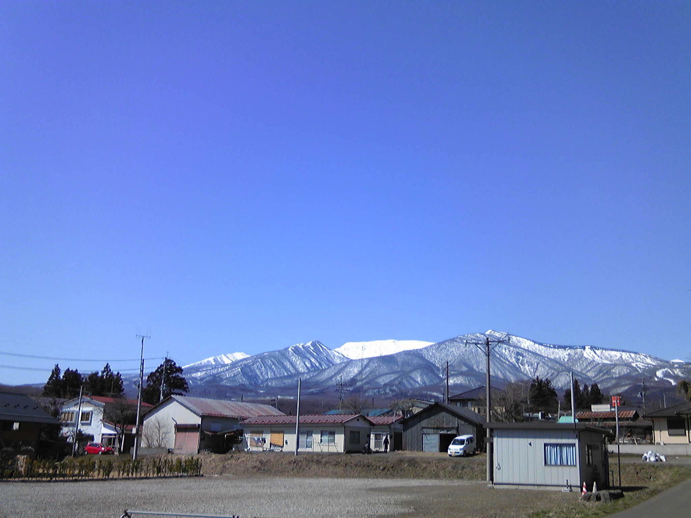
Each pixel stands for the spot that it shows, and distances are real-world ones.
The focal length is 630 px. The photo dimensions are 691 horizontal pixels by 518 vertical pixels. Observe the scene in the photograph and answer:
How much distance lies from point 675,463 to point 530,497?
19110 mm

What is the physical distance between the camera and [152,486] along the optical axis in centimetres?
2995

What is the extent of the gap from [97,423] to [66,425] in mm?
3118

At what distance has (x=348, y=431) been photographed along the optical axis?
1973 inches

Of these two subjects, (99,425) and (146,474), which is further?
(99,425)

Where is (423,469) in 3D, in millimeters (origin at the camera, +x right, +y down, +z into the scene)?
(4756, 12885, 38688)

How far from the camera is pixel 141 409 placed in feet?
218

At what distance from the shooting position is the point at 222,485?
31109 mm

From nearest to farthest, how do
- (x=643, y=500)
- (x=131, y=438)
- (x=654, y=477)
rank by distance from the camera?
(x=643, y=500), (x=654, y=477), (x=131, y=438)

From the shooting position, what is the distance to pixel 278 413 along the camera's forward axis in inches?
2768

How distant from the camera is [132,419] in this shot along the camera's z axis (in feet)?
209

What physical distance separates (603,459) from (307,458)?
68.4 ft

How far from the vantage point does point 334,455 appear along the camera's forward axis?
44.7 m

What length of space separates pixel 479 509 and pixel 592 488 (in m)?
7.10

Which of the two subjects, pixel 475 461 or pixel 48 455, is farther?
pixel 48 455

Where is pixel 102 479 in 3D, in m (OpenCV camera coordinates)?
(-12.96, 11.74, 33.69)

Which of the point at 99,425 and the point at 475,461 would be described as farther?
the point at 99,425

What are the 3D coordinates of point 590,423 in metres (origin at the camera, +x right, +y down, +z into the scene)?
(26.94, 18.02, 69.44)

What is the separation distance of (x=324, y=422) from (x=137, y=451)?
1446 centimetres

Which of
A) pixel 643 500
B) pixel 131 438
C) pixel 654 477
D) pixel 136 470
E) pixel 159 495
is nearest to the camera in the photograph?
pixel 643 500

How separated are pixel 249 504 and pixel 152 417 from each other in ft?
131

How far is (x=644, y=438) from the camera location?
5850 centimetres

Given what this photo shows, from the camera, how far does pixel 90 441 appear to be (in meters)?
63.6
